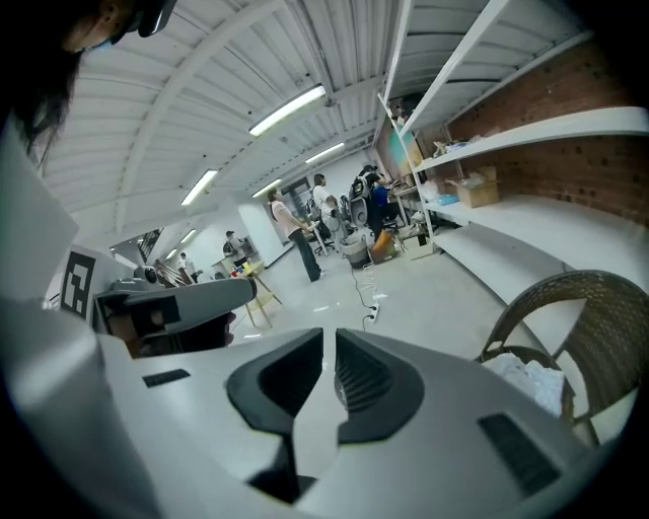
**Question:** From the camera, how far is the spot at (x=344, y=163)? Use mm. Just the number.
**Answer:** 4844

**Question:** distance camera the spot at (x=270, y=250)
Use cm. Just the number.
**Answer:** 524.1

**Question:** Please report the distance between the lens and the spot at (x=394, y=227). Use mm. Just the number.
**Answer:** 3197

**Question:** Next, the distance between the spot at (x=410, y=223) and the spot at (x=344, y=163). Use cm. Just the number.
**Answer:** 345.2

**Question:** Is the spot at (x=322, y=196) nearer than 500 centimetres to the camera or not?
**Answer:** Yes.

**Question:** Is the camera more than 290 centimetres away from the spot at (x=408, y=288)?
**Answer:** No.

